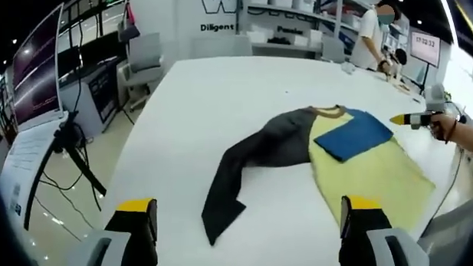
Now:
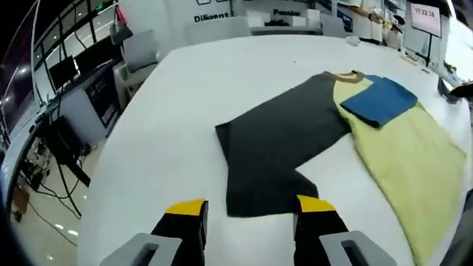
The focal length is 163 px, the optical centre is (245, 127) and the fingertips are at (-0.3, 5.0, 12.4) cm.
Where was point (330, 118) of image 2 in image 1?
[302, 150]
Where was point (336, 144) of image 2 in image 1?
[299, 171]
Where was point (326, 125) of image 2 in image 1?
[297, 155]
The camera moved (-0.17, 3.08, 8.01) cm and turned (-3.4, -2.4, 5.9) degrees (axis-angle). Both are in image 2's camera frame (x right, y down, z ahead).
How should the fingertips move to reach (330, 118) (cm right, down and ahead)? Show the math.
Same point in image 1: (302, 150)
Lens distortion: too large to triangulate
Estimated depth ≈ 22.7 cm
Right of the camera ≈ 13.2 cm
Down from the camera ≈ -1.4 cm
Offset = (right, down, depth) - fingertips = (13.2, -1.4, 22.7) - (-0.3, 5.0, 12.4) = (13.5, -6.4, 10.3) cm
Would closing now pinch that exact spot? no
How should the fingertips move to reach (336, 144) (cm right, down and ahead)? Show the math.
Same point in image 1: (299, 171)
Lens distortion: too large to triangulate
Estimated depth ≈ 19.2 cm
Right of the camera ≈ 12.2 cm
Down from the camera ≈ 2.3 cm
Offset = (right, down, depth) - fingertips = (12.2, 2.3, 19.2) - (-0.3, 5.0, 12.4) = (12.5, -2.7, 6.8) cm
Would closing now pinch that exact spot? no
